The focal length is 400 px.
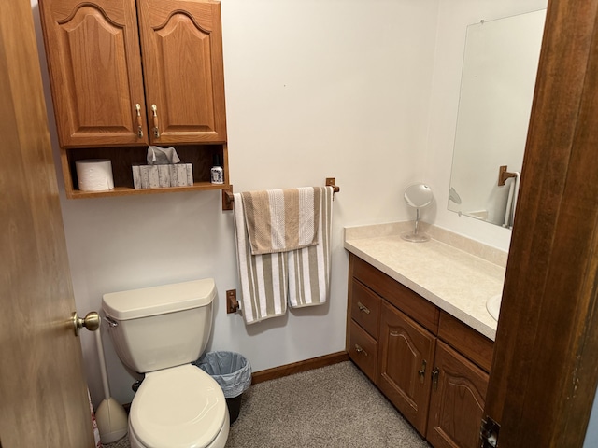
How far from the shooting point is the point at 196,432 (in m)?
1.45

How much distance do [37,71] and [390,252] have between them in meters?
1.72

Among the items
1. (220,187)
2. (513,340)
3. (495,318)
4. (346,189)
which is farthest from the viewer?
(346,189)

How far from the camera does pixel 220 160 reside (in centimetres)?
187

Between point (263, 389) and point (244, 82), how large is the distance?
1669 millimetres

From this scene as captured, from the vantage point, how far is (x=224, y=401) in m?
1.62

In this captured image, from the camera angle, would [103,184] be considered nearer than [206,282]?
Yes

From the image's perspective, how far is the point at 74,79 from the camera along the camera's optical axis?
1455 mm

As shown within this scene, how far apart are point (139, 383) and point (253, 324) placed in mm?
638

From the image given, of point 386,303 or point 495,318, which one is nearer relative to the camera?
point 495,318

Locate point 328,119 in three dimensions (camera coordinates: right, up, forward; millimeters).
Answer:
(155, 550, 2100)

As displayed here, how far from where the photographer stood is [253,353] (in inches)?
90.0

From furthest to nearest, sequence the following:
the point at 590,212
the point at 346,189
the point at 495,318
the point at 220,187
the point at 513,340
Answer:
the point at 346,189
the point at 220,187
the point at 495,318
the point at 513,340
the point at 590,212

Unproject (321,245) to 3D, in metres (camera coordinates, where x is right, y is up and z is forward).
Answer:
(0.12, -0.11, 2.16)

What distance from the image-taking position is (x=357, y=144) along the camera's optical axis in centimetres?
220

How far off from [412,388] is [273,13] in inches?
74.9

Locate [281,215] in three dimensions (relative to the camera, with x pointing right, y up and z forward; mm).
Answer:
(-88, 45, 2020)

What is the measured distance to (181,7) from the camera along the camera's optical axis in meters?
1.52

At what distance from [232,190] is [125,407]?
4.12 ft

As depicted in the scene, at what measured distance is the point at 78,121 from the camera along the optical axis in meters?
1.49

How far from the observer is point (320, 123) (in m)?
2.09

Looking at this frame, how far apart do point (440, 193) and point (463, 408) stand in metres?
1.16

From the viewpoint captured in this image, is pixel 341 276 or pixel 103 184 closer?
pixel 103 184
